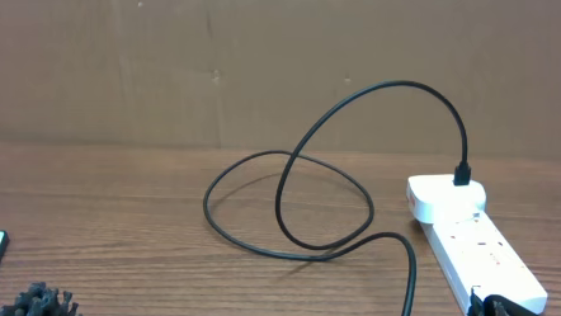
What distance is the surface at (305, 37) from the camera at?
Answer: 56.8 centimeters.
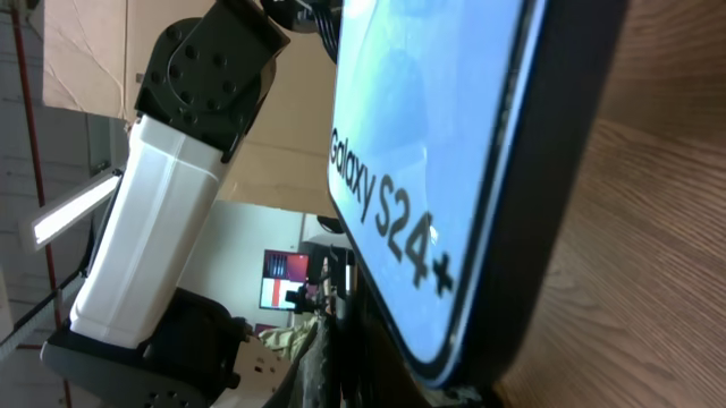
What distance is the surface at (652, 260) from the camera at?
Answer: 29.7 centimeters.
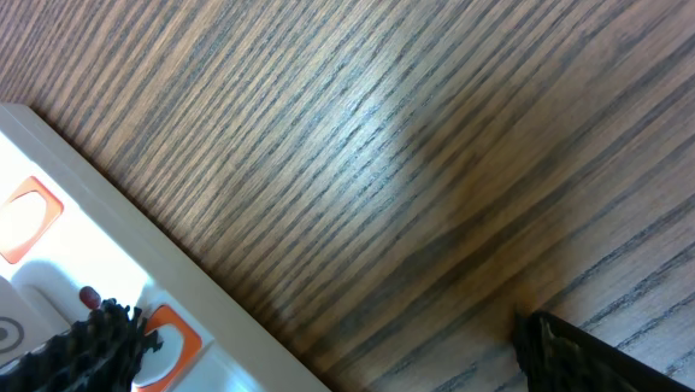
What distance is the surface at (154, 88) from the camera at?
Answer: 11.6 centimeters.
